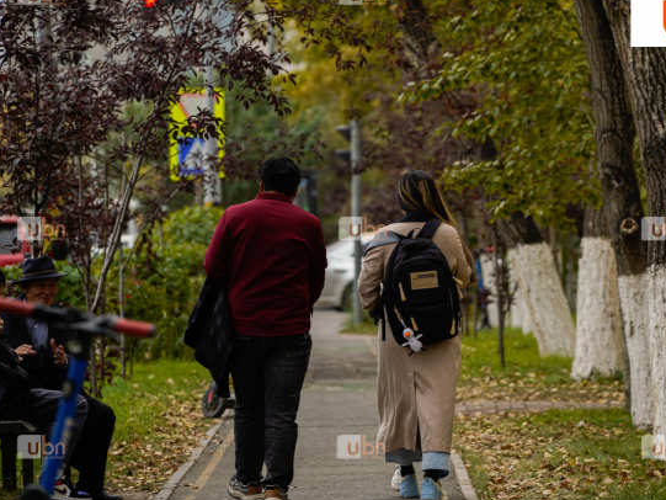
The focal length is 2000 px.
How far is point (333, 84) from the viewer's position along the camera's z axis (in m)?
50.7

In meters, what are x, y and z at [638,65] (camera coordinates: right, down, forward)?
(2.30, -1.39, 15.02)

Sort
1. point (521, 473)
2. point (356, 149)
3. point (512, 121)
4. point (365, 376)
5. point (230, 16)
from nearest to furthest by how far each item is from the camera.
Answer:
point (521, 473), point (230, 16), point (512, 121), point (365, 376), point (356, 149)

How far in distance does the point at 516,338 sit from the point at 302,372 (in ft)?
79.5

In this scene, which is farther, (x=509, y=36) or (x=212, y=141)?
(x=212, y=141)

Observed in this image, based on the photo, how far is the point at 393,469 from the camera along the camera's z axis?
15.0m

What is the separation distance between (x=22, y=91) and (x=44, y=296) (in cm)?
363

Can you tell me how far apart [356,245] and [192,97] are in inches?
812

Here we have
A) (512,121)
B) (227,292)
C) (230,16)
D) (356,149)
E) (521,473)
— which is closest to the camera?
(227,292)

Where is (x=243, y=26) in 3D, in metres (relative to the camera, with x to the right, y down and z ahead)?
(-0.81, -2.01, 17.96)

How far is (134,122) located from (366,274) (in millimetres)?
6293

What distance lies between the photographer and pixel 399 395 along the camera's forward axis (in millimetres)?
12508

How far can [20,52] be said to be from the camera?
1448cm

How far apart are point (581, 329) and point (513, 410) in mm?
4622

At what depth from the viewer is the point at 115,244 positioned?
1851 centimetres

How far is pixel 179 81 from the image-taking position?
680 inches

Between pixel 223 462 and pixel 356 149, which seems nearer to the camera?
pixel 223 462

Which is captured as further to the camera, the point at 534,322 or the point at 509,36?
the point at 534,322

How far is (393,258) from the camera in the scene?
12262mm

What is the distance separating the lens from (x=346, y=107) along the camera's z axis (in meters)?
40.0

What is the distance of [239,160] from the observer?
2251 cm

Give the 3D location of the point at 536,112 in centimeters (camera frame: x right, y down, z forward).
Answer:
(223, -151, 2193)

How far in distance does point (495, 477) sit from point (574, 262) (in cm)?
3498
